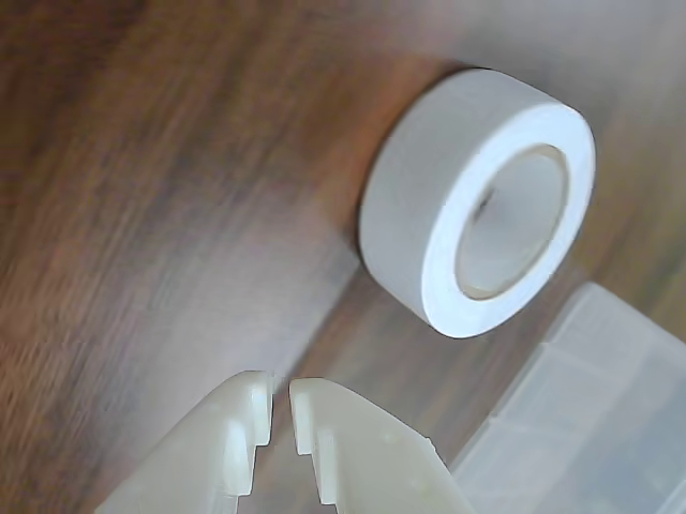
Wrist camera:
At what distance from the camera does the surface at 172,413 appear (cm)? Answer in JSON. -> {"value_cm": 16.0}
Camera-to-surface at 361,165 range (cm)? Answer in JSON. -> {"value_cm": 16.1}
The surface at 406,112 is less than 10 centimeters from camera, true? Answer in JSON. -> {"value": false}
If you measured straight from the surface at 172,413 to the surface at 406,112 with a ruler, what would you get (cm)? Answer in JSON. -> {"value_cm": 23.3}
